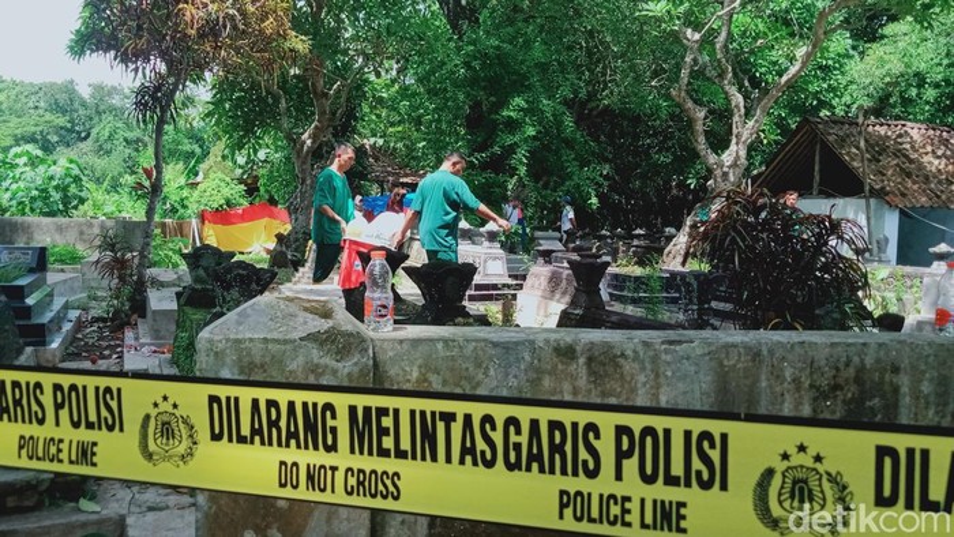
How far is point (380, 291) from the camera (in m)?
3.617
